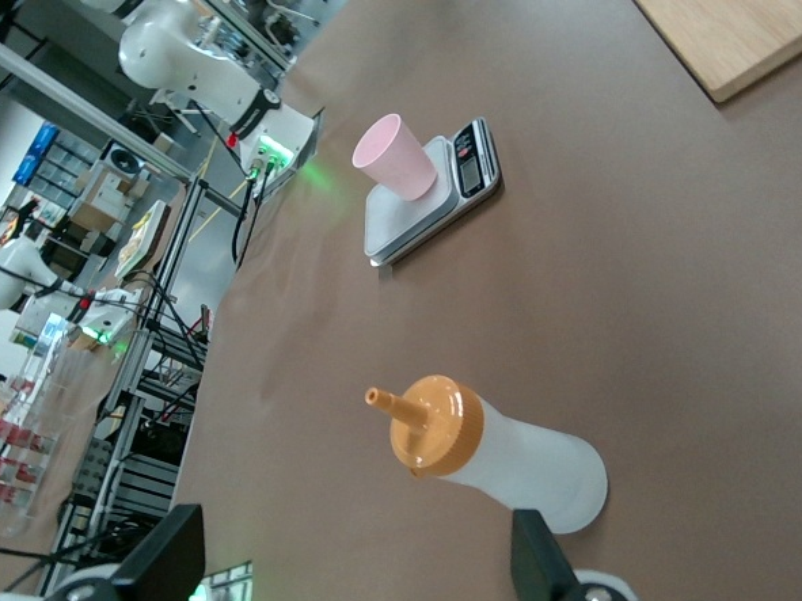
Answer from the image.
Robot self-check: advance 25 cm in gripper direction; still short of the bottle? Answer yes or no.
No.
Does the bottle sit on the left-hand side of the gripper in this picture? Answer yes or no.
No.
